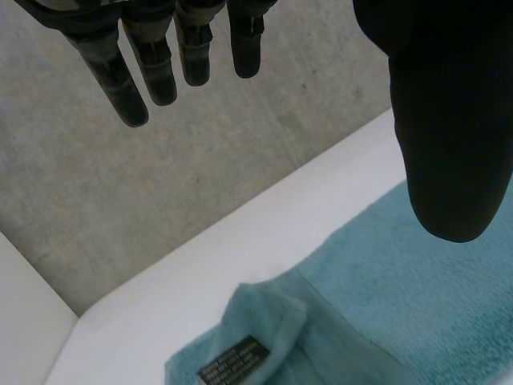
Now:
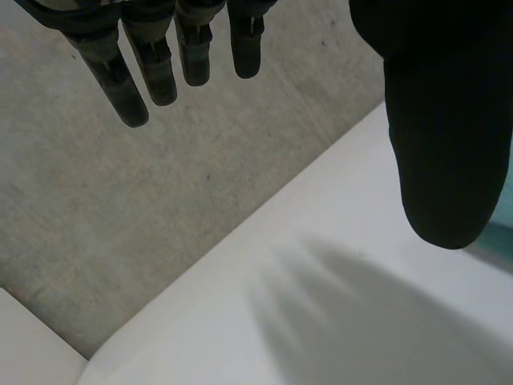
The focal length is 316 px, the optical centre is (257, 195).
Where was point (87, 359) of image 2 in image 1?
[78, 316]
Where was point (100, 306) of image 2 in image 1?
[94, 274]
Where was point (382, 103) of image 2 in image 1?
[344, 140]
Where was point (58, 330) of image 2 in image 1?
[56, 290]
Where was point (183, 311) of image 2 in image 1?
[169, 282]
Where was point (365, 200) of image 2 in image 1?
[313, 216]
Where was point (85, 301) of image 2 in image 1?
[82, 268]
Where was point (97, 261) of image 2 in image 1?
[97, 236]
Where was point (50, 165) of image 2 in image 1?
[69, 153]
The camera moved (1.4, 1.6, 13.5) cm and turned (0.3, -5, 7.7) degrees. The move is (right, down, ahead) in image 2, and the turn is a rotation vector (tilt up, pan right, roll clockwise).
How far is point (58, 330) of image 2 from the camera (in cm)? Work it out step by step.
In image 1: (56, 290)
Lens distortion: small
Without the rotation = (56, 290) rotated by (-0.3, 5, -7.7) degrees = (106, 310)
Disparity in x = 106 - 58 = 48 px
Pixels from centre = 106 - 257 = -151 px
Depth = (focal length * move right - pixels from centre * move ahead) / disparity = (316 * 1.4 - (-151) * 13.5) / 48 = (442.4 - (-2038.5)) / 48 = 2480.9 / 48 = 51.7 cm
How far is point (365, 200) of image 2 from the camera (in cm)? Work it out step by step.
In image 1: (313, 216)
Lens distortion: small
Without the rotation = (313, 216) rotated by (-0.3, 5, -7.7) degrees = (344, 208)
Disparity in x = 344 - 365 = -21 px
Pixels from centre = 344 - 257 = 87 px
Depth = (focal length * move right - pixels from centre * move ahead) / disparity = (316 * 1.4 - 87 * 13.5) / (-21) = (442.4 - 1174.5) / (-21) = -732.1 / (-21) = 34.9 cm
